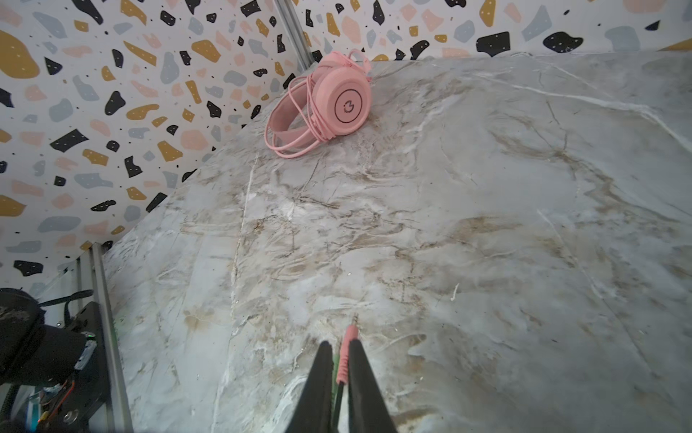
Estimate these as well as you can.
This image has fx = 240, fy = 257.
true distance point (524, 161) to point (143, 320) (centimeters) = 55.0
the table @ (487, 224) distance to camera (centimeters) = 25.5
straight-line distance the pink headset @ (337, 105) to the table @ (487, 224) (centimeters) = 27.3
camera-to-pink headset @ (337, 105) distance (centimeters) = 39.2
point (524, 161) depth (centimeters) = 28.3
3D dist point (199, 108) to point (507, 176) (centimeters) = 69.2
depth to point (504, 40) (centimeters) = 43.2
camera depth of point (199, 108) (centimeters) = 62.8
